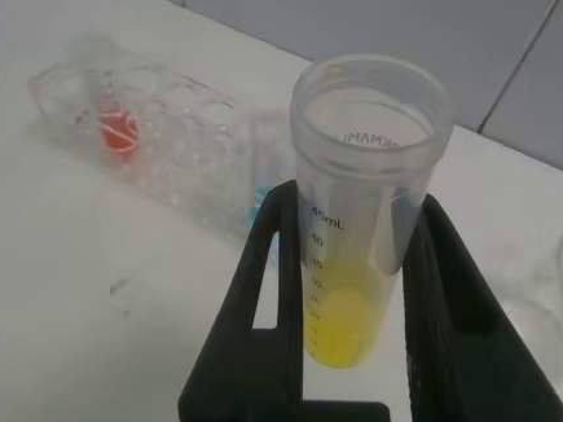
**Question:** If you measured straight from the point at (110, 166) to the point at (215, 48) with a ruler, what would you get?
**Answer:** ~0.210 m

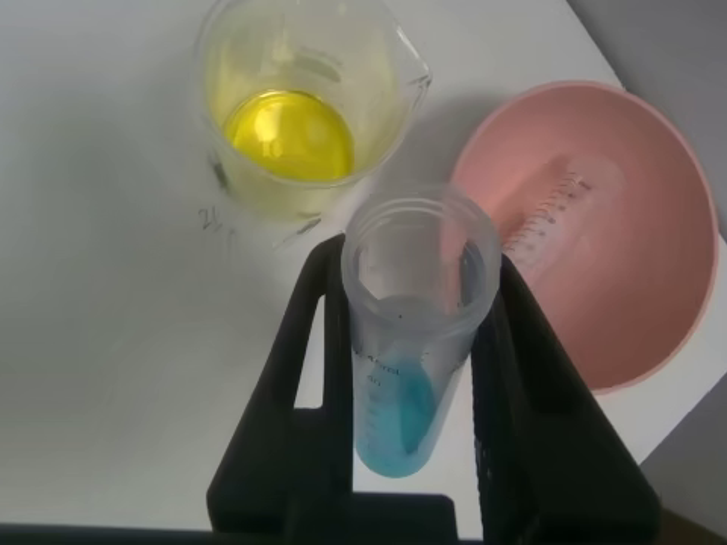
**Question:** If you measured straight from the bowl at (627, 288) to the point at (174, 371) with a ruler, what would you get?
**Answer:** ~0.257 m

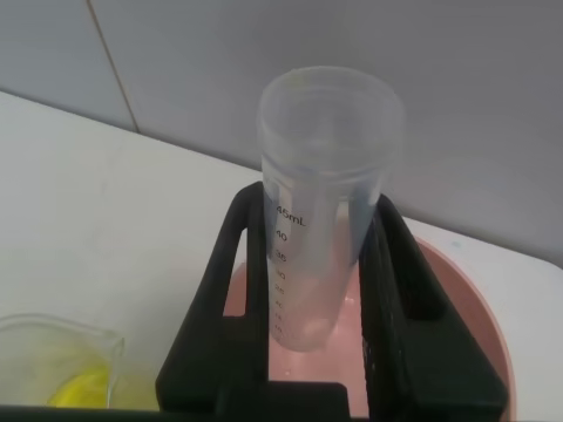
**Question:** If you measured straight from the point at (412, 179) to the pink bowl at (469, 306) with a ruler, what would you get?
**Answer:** ~0.102 m

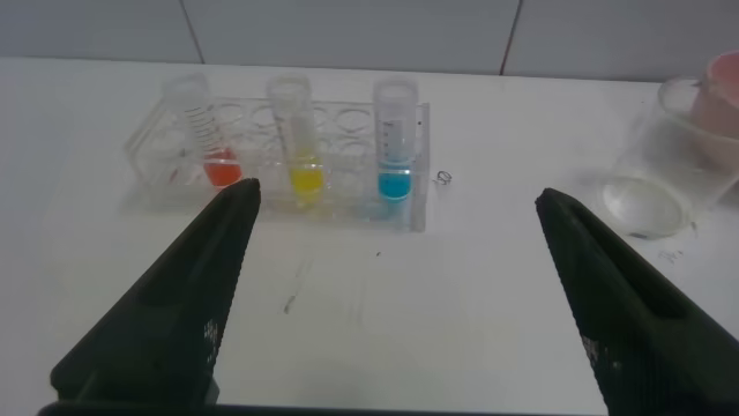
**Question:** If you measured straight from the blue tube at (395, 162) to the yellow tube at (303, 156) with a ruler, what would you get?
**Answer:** ~0.070 m

